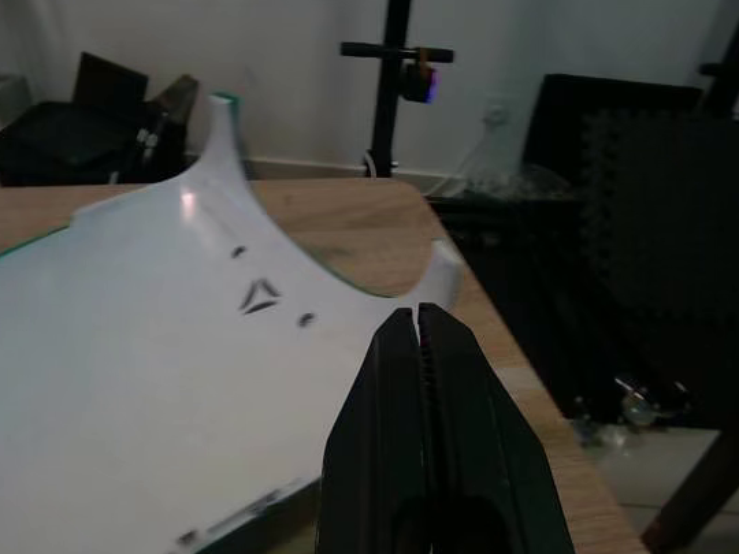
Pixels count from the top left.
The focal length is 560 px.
In the real scene, point (x=663, y=515) and point (x=508, y=400) are separated by 100.3 cm, point to point.
Measured point to point, point (x=702, y=484) and point (x=357, y=482) are 97.3 cm apart.
Relative to the camera, point (x=346, y=189) sits at a depth of 39.8 cm.
Seen from the camera, point (x=357, y=482) lies at a depth of 6.7 cm.
Point (x=404, y=36) has a depth from the camera of 115.3 cm.
Point (x=663, y=515) is at a depth of 91.2 cm.
The camera is separated from point (x=508, y=400) by 8.2 cm.
